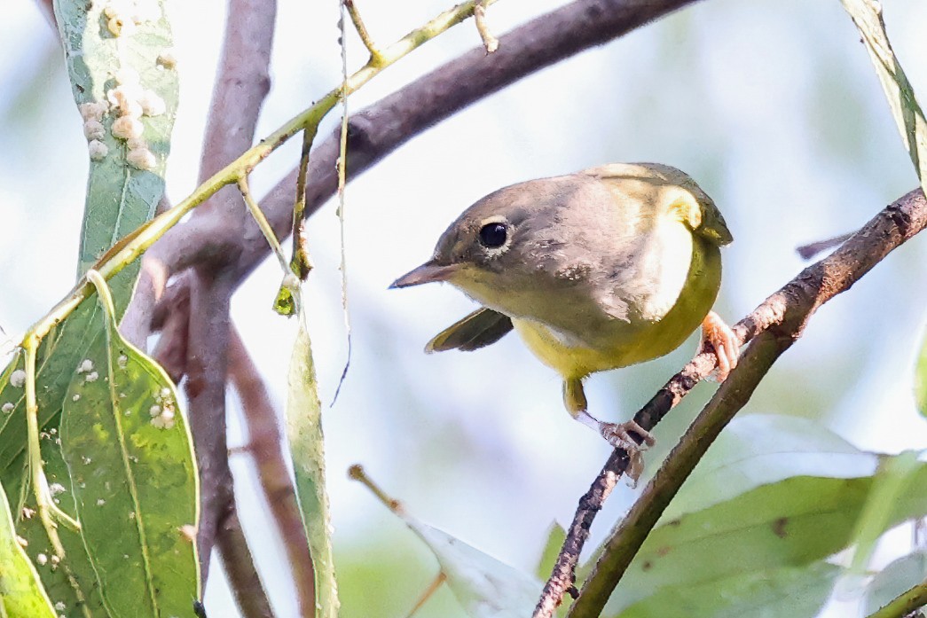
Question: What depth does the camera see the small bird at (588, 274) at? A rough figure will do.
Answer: It's about 38 cm away.

